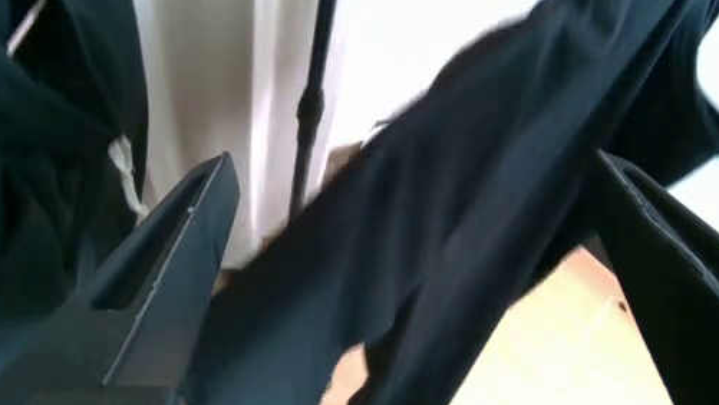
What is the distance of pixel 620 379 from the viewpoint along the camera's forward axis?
1.36 meters

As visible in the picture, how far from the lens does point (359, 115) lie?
1.01 m

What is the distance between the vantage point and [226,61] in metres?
0.73

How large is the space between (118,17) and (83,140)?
171mm

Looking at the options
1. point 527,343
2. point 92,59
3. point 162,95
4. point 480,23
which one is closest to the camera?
point 92,59

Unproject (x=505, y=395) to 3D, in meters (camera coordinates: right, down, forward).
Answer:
(0.401, 0.527, 1.272)

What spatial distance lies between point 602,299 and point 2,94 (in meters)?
1.65

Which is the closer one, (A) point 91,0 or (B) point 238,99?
(A) point 91,0

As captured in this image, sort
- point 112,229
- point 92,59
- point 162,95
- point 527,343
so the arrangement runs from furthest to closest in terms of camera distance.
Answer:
point 527,343, point 162,95, point 112,229, point 92,59

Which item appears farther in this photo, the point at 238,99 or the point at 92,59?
the point at 238,99

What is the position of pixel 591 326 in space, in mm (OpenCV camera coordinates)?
(732, 391, 1447)

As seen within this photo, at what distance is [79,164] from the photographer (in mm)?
326

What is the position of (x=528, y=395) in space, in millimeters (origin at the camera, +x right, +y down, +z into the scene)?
(469, 534, 1284)

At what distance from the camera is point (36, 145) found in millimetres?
284

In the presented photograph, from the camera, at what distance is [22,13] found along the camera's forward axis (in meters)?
0.36

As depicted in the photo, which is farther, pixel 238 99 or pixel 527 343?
pixel 527 343

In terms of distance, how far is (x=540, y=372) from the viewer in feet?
4.37

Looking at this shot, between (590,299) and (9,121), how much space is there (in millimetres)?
1607

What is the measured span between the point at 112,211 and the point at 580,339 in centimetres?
139.5

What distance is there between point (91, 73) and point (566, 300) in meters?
1.49

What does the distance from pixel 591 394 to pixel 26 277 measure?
4.746ft

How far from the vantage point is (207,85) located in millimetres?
747

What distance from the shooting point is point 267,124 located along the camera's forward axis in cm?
87.5
